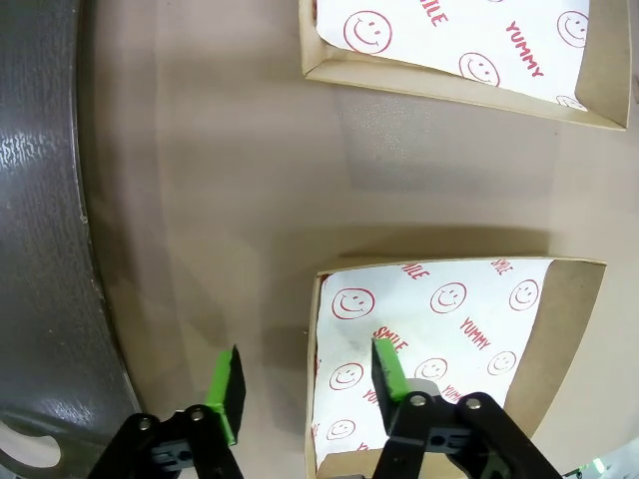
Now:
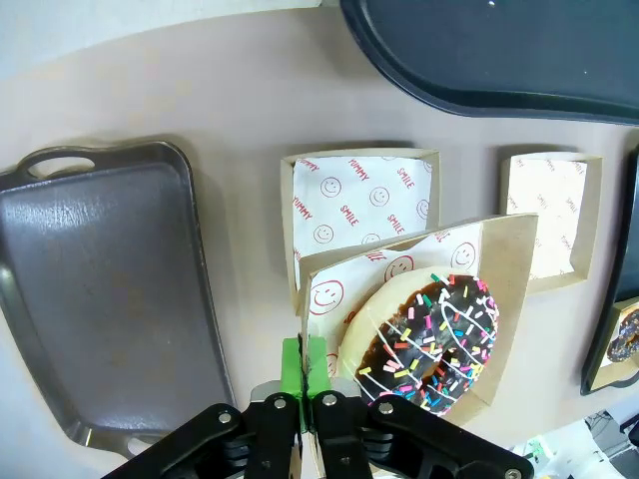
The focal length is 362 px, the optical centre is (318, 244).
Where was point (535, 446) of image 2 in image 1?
[581, 459]
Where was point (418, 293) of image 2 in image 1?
out of view
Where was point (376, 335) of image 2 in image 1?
out of view
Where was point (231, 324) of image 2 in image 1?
[131, 152]
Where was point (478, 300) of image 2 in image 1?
out of view
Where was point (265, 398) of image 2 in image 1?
on the gripper
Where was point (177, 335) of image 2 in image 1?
[21, 185]
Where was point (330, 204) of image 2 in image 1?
out of view
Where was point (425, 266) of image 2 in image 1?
out of view
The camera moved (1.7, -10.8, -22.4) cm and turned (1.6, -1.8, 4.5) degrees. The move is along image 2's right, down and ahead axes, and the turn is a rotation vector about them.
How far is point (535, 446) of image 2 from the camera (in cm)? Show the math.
In image 1: (581, 459)
Lens distortion: too large to triangulate
Estimated depth ~ 64.5 cm
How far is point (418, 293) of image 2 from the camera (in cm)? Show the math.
In image 1: out of view, so can't triangulate
Estimated depth ~ 14.7 cm
